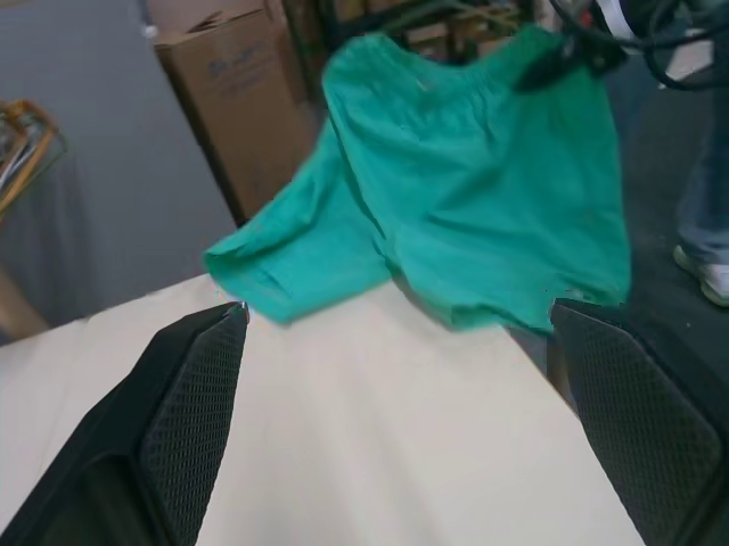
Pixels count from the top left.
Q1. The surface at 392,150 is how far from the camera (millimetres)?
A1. 484 millimetres.

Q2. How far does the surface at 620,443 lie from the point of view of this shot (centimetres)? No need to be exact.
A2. 8 centimetres.

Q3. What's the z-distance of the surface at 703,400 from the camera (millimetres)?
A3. 61 millimetres.

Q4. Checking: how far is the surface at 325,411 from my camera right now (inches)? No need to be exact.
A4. 13 inches.

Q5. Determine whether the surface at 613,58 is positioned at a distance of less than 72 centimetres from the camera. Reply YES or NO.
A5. YES.

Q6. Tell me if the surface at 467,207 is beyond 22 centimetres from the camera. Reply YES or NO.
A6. YES.

